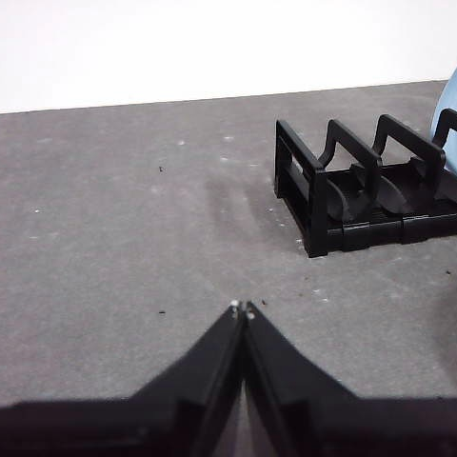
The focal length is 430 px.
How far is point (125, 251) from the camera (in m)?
0.365
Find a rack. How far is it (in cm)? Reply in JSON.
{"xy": [371, 204], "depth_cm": 35.1}
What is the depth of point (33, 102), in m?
0.706
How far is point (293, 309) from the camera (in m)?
0.302
